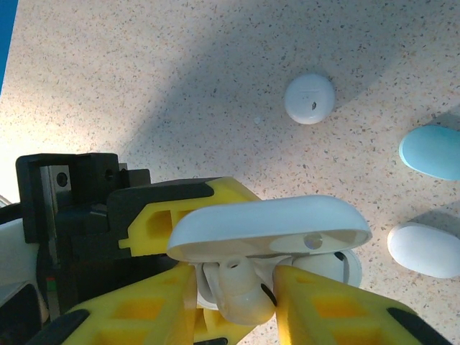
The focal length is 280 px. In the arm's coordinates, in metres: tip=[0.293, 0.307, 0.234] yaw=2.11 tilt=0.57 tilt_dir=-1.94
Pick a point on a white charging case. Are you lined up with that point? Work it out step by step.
White charging case: pixel (269, 226)
Where the gripper would land: (235, 279)
Error right in the image: about 0.015 m
Error up in the image: about 0.020 m
Image right, in the arm's axes = (cos(yaw), sin(yaw)) = (cos(2.11), sin(2.11)) = (-0.513, 0.858)
Image up, in the arm's axes = (-sin(yaw), cos(yaw)) = (-0.858, -0.513)
Move = error right * image right + error up * image up = 0.015 * (-0.513, 0.858) + 0.020 * (-0.858, -0.513) = (-0.025, 0.003) m
Goal = tip + move = (0.293, 0.307) + (-0.025, 0.003) = (0.268, 0.310) m
Length of the move = sqrt((-0.025)^2 + 0.003^2) = 0.025 m
Lined up (within 0.02 m)? 0.025 >= 0.02, so no
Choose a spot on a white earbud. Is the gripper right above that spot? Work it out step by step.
White earbud: pixel (244, 292)
Where the gripper would land: (235, 279)
Error right in the image: about 0.004 m
Error up in the image: about -0.003 m
Image right, in the arm's axes = (cos(yaw), sin(yaw)) = (cos(2.11), sin(2.11)) = (-0.513, 0.858)
Image up, in the arm's axes = (-sin(yaw), cos(yaw)) = (-0.858, -0.513)
Move = error right * image right + error up * image up = 0.004 * (-0.513, 0.858) + (-0.003) * (-0.858, -0.513) = (0.001, 0.005) m
Goal = tip + move = (0.293, 0.307) + (0.001, 0.005) = (0.294, 0.312) m
Length of the move = sqrt(0.001^2 + 0.005^2) = 0.005 m
Lined up (within 0.02 m)? 0.005 < 0.02, so yes
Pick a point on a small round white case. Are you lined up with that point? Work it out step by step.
Small round white case: pixel (309, 98)
Where the gripper would land: (235, 279)
Error right in the image: about 0.002 m
Error up in the image: about 0.104 m
Image right, in the arm's axes = (cos(yaw), sin(yaw)) = (cos(2.11), sin(2.11)) = (-0.513, 0.858)
Image up, in the arm's axes = (-sin(yaw), cos(yaw)) = (-0.858, -0.513)
Move = error right * image right + error up * image up = 0.002 * (-0.513, 0.858) + 0.104 * (-0.858, -0.513) = (-0.090, -0.052) m
Goal = tip + move = (0.293, 0.307) + (-0.090, -0.052) = (0.203, 0.255) m
Length of the move = sqrt((-0.090)^2 + (-0.052)^2) = 0.104 m
Lined up (within 0.02 m)? 0.104 >= 0.02, so no
